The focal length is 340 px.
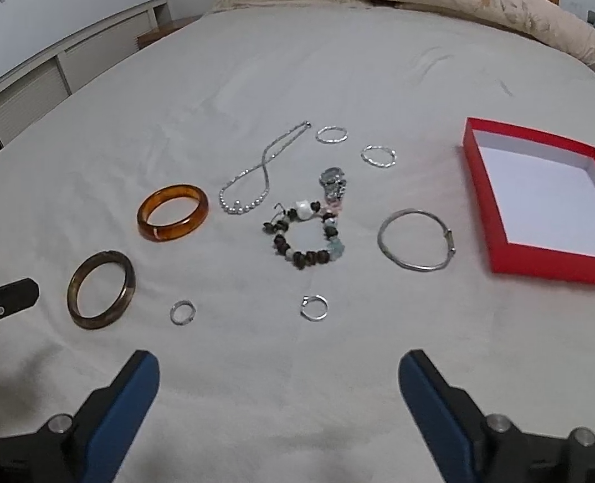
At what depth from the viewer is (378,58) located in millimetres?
630

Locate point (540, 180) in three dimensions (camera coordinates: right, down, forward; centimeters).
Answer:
(29.0, -7.5, 32.4)

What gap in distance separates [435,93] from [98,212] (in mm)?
532

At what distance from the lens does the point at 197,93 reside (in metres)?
0.559

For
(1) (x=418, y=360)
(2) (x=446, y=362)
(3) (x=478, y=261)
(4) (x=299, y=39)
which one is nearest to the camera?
(1) (x=418, y=360)

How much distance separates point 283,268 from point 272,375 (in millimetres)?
91

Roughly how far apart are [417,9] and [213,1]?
4.278ft

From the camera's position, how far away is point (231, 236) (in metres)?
0.304

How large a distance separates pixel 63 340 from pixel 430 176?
1.303 ft

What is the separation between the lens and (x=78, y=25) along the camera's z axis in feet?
3.818

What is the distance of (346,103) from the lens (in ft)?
1.550

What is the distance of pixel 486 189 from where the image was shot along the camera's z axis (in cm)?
28.3

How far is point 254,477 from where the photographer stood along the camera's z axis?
0.168m

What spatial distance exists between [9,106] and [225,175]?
4.641ft

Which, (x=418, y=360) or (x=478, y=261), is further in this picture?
(x=478, y=261)

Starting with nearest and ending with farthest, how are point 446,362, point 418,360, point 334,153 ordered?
point 418,360 → point 446,362 → point 334,153

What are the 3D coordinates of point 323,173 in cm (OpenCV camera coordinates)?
(2.8, -7.1, 35.1)

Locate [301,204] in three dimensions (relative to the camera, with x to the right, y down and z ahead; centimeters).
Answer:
(0.3, -3.4, 31.0)

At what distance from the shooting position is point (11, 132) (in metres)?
1.042

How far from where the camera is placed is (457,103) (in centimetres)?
47.0

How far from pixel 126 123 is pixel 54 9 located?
1296mm

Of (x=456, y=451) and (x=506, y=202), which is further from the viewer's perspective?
(x=506, y=202)

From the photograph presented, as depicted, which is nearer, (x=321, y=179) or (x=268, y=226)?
(x=268, y=226)
